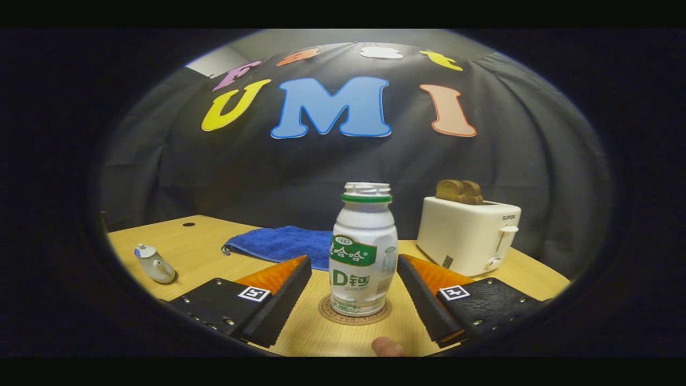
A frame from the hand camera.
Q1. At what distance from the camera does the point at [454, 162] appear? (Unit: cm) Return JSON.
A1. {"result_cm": 34.6}

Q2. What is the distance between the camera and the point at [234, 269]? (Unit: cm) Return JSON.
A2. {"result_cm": 23.0}

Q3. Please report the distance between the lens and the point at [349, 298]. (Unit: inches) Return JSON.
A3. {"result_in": 5.3}

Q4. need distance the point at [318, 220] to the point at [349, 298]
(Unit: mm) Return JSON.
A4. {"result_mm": 323}

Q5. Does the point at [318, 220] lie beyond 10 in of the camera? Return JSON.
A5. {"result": true}

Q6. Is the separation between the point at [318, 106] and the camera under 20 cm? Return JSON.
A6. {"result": false}

